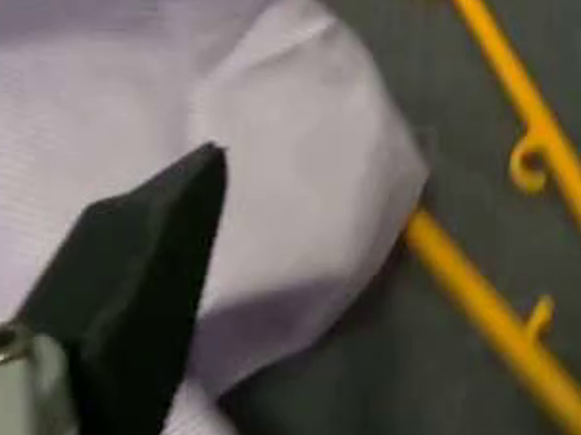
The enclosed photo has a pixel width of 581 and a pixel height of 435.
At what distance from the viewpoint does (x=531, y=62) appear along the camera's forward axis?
30.5cm

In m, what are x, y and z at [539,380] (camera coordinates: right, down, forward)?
(0.096, 0.047, 0.232)

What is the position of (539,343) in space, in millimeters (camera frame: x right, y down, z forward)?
(101, 38, 244)

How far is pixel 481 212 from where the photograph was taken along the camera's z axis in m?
0.272

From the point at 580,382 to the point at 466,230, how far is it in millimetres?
66

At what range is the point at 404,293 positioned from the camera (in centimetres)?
25.8

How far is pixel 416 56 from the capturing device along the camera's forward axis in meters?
0.311

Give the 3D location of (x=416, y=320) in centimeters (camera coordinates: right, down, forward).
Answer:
(5.2, 3.2, 25.4)

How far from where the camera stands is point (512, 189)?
0.276 metres

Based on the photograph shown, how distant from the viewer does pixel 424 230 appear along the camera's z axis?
261 millimetres

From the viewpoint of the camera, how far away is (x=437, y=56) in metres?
0.311

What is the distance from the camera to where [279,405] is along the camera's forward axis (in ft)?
0.805

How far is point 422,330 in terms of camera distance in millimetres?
253
